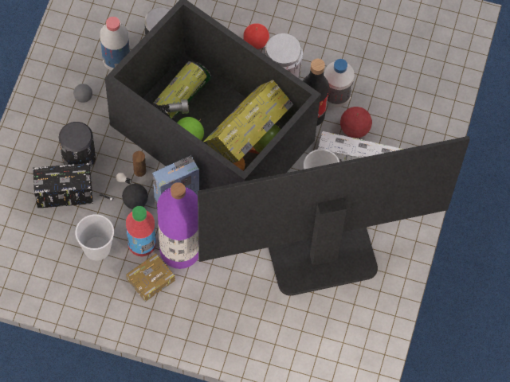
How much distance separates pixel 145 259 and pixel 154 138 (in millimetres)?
263

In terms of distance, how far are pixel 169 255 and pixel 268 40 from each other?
1.933ft

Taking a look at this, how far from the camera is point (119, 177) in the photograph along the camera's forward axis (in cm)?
370.4

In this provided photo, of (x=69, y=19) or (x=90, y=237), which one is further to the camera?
(x=69, y=19)

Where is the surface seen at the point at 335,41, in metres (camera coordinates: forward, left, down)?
(3.888, -0.185, -0.345)

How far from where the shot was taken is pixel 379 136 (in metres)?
3.787

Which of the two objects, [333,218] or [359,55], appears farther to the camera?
[359,55]

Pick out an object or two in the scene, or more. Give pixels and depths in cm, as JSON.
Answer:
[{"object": "bottle", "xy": [339, 83], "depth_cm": 372.5}, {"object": "ball", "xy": [135, 196], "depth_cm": 364.8}]

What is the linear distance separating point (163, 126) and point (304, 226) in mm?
370

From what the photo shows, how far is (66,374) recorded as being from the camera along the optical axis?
4.405 metres

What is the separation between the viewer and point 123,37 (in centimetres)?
373.6

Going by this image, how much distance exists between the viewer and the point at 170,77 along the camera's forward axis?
383.3 cm

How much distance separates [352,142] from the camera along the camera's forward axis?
3736 mm

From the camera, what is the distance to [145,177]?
3727mm

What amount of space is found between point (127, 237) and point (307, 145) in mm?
454

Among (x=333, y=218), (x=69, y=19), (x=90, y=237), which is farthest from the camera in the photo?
(x=69, y=19)

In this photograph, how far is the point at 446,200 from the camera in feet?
11.654

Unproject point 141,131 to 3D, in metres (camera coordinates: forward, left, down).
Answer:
(3.678, 0.248, -0.130)
